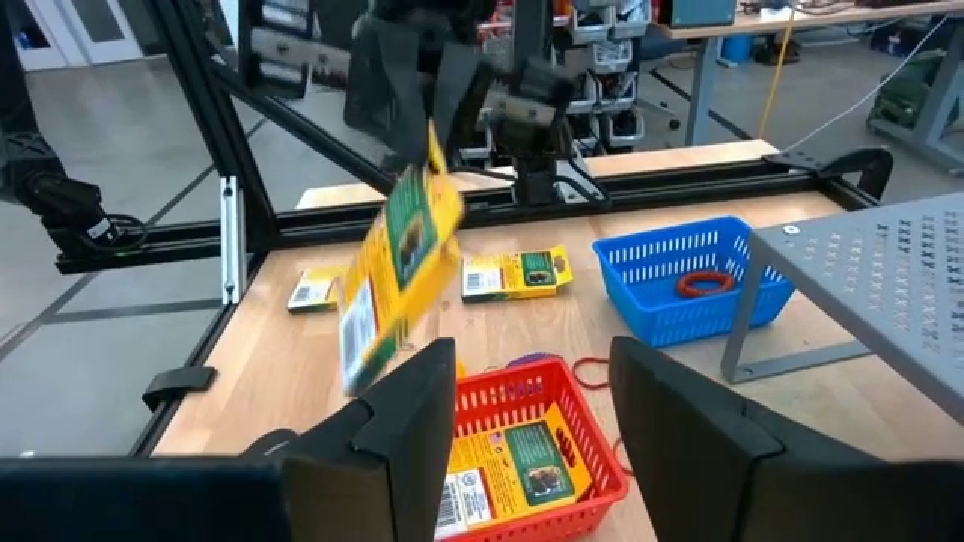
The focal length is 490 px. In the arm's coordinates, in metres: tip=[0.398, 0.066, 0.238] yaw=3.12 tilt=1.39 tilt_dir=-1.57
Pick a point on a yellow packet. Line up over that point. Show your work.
Yellow packet: at (395, 264)
Where the gripper would land: below the picture
Error right in the picture ≈ -0.051 m
Error up in the picture ≈ 0.091 m
Picture right, in the arm's axes = (cos(yaw), sin(yaw)) = (cos(3.12), sin(3.12)) = (-1.000, 0.022)
Picture up, in the arm's axes = (-sin(yaw), cos(yaw)) = (-0.022, -1.000)
Move = error right × picture right + error up × picture up = -0.051 × (-1.000, 0.022) + 0.091 × (-0.022, -1.000) = (0.049, -0.092) m
Goal = tip + move = (0.398, 0.066) + (0.049, -0.092) = (0.447, -0.026) m
Distance to move = √(0.049² + (-0.092)²) = 0.104 m
Lined up to begin with (within 0.02 m)? 0.104 ≥ 0.02, so no
